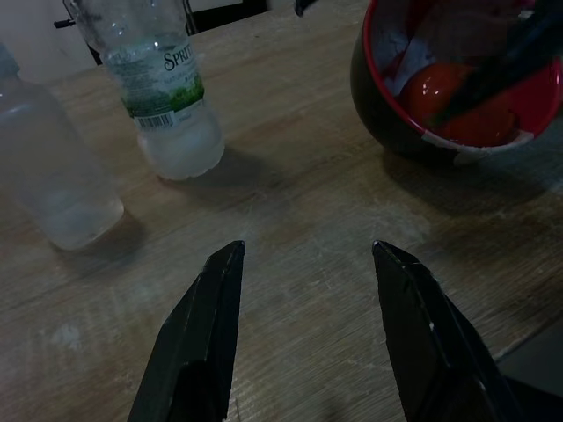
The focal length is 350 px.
Estimate the camera's range to point <267, 76>. Give it in inches.

15.8

Estimate the camera's range to the bottles near <158, 89>. Give it in inches.

8.8

Estimate the camera's range to point <387, 112>. Give it in inches.

7.6

Estimate the camera's range to point <50, 323>. Give it in inches.

7.7

Estimate the camera's range to point <224, 125>. Give it in inches.

12.9

Estimate the camera's range to point <65, 372>. Give it in inches.

6.7

